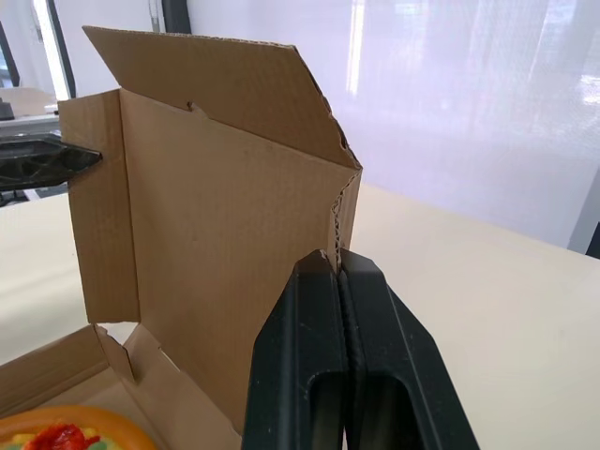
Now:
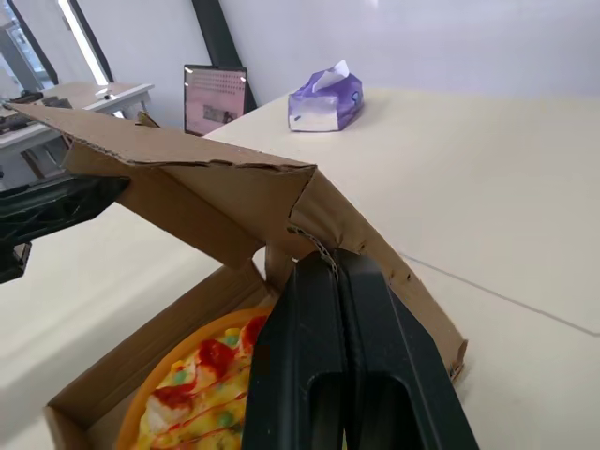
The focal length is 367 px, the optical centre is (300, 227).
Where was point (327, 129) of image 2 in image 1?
hidden
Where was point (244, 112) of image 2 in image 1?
hidden
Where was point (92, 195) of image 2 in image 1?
moved
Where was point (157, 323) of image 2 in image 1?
out of view
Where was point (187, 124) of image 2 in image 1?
hidden
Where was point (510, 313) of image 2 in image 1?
out of view
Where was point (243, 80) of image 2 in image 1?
hidden
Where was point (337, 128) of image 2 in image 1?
hidden
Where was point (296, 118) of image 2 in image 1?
hidden
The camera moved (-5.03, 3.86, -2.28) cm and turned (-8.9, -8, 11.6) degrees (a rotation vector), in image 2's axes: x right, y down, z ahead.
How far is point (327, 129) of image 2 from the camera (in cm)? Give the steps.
Same point in image 1: hidden, so can't triangulate
Depth ~ 59.8 cm
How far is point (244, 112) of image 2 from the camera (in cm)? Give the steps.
Same point in image 1: hidden, so can't triangulate
Depth ~ 93.2 cm
